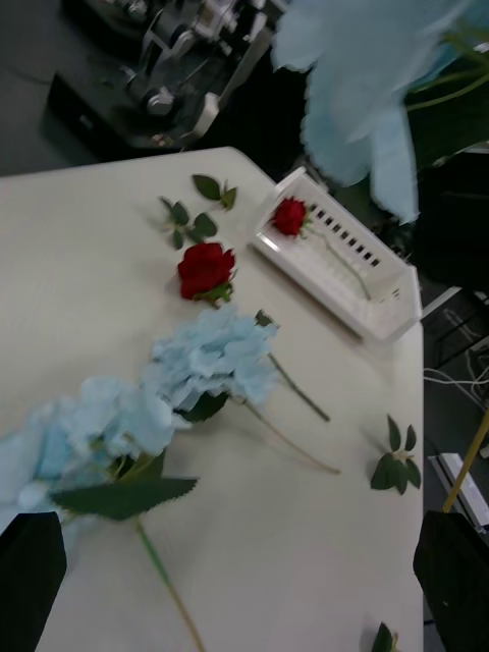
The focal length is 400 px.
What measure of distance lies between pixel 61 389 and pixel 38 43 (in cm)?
312.9

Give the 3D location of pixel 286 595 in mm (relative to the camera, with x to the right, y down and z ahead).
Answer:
(42, 253, 370)

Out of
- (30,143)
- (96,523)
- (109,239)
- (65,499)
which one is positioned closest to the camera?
(65,499)

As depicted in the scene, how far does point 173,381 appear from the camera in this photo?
0.386m

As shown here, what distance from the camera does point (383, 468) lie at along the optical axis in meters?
0.570

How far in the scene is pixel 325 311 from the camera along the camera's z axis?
2.617ft

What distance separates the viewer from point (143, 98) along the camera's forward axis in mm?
2182

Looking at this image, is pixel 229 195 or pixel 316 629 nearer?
pixel 316 629

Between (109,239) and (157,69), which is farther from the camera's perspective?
(157,69)

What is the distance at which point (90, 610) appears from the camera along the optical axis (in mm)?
277

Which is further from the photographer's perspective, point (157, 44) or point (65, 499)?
point (157, 44)

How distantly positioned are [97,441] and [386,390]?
60.1 centimetres

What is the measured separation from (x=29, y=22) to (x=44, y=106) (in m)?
1.094

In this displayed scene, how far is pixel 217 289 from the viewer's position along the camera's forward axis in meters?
0.558

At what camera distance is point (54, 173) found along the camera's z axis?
56.3 cm

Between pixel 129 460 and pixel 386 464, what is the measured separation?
1.395ft

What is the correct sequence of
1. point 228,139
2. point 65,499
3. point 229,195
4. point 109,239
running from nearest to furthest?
point 65,499
point 109,239
point 229,195
point 228,139

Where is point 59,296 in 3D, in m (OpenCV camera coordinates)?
(-0.199, -0.032, 0.433)

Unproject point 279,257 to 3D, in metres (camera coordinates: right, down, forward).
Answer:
(0.070, -0.129, 0.749)

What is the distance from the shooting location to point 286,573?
385 millimetres

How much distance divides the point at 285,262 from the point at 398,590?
0.526 m

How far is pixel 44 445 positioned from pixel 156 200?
0.515m

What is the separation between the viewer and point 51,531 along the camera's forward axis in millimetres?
95
